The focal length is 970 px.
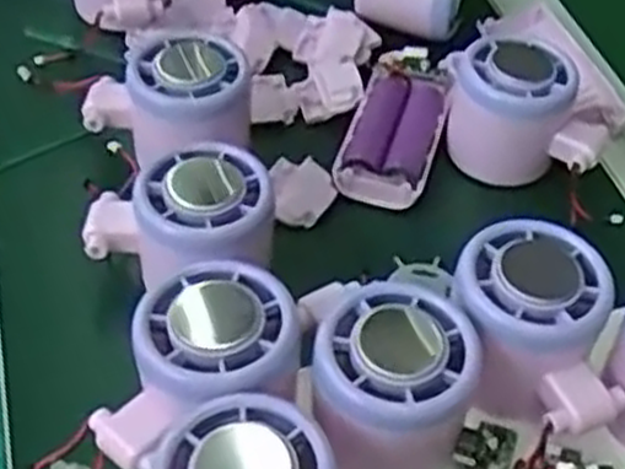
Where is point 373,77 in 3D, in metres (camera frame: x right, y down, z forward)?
(0.032, -0.081, 0.499)

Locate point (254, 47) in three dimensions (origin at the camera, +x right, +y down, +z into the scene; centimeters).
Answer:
(-3.1, -9.9, 51.5)

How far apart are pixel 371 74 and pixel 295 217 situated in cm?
10.2

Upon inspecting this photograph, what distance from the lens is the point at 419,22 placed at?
560 millimetres

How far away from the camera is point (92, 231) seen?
39.1 cm

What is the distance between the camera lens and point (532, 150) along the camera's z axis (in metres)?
0.462

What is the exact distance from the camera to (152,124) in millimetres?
440

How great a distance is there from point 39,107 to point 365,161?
15.9 centimetres

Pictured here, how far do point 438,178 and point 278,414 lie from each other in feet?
0.692

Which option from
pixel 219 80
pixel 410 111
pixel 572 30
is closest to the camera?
pixel 219 80

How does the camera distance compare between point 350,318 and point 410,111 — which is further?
point 410,111

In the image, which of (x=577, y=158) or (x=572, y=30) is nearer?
(x=577, y=158)

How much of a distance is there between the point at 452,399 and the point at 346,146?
0.181m

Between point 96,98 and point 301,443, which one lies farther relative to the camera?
point 96,98

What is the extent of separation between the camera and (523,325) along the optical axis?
1.105ft

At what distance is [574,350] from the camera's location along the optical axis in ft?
1.118

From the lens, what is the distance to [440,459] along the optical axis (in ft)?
1.121

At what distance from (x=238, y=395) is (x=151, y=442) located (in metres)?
0.035

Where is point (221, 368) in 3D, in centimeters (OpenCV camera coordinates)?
(-2.9, 4.3, 31.2)

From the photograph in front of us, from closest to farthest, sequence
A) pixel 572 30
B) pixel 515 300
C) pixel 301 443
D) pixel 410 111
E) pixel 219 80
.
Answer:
pixel 301 443 < pixel 515 300 < pixel 219 80 < pixel 410 111 < pixel 572 30

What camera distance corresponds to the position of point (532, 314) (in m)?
0.336

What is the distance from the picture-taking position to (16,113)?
471mm

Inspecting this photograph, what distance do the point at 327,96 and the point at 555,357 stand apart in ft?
0.688
